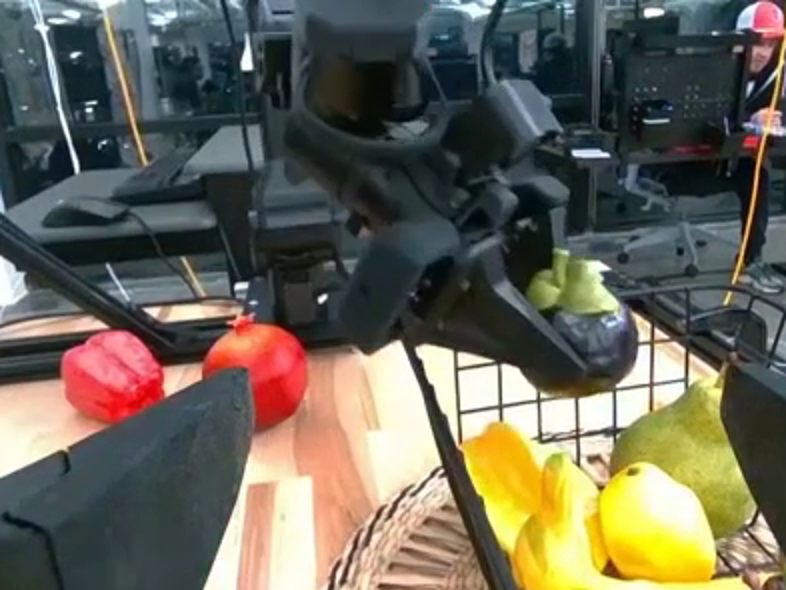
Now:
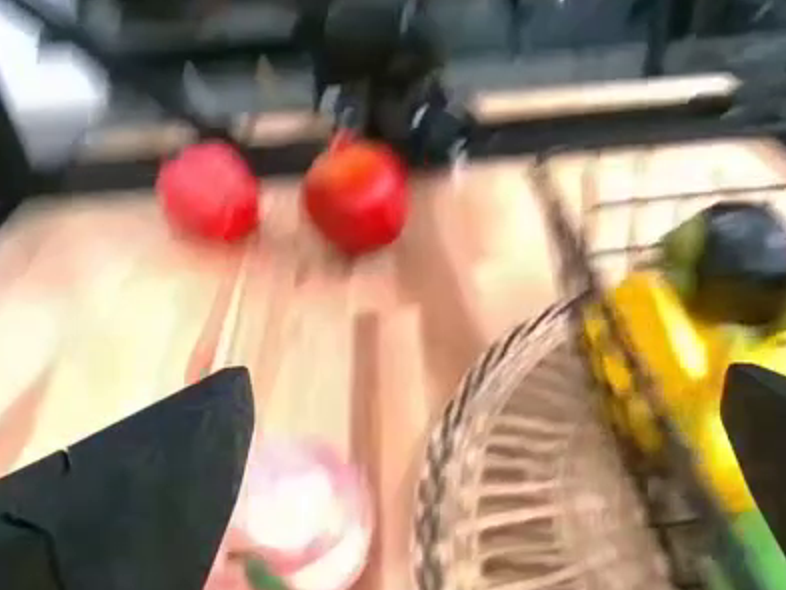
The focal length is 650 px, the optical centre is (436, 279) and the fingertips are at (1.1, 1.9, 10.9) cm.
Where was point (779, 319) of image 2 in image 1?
[627, 455]
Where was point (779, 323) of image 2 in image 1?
[627, 458]
